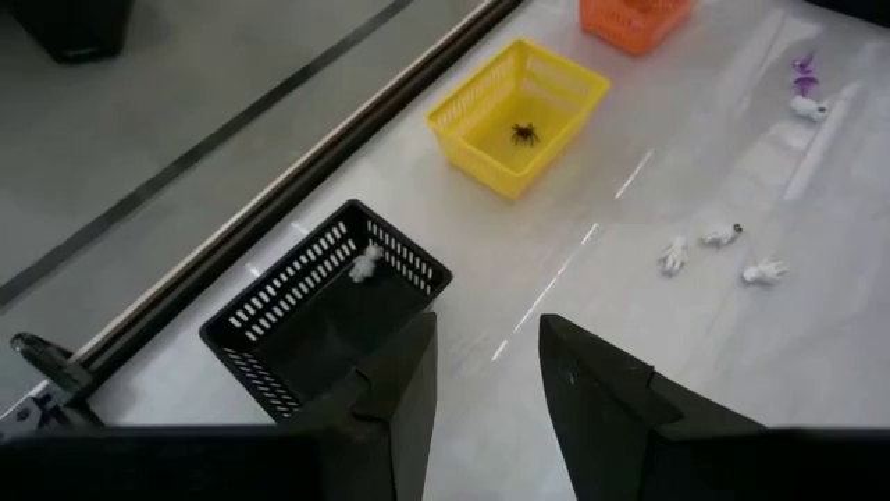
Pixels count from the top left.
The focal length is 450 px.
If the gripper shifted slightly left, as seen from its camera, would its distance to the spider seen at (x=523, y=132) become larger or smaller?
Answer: larger
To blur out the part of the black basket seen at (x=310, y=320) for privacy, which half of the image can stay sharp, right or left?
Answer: right
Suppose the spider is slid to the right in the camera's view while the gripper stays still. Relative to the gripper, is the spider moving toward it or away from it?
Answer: away from it
